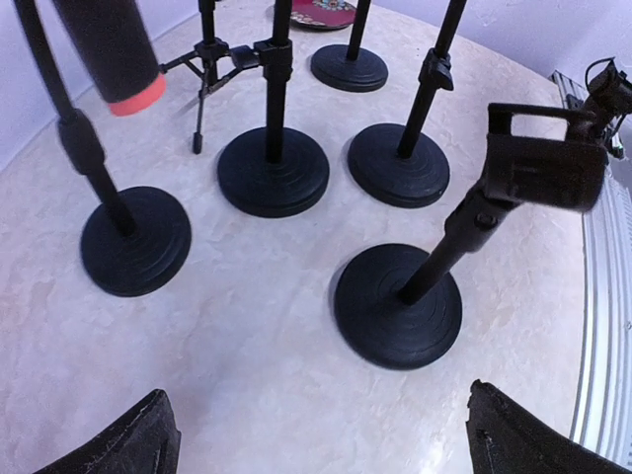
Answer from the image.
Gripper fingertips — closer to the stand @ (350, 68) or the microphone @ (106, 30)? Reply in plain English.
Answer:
The microphone is closer.
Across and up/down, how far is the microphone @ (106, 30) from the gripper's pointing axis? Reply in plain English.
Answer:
It's 8.6 cm left and 11.6 cm up in the gripper's frame.
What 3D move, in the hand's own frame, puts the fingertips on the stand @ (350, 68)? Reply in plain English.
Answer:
The fingertips will meet the stand @ (350, 68) after a gripper-frame move of 4.6 cm right, 10.2 cm up and 43.3 cm forward.
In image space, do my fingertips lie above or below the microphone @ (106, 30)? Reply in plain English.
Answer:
The fingertips appear below the microphone @ (106, 30) in the photo.
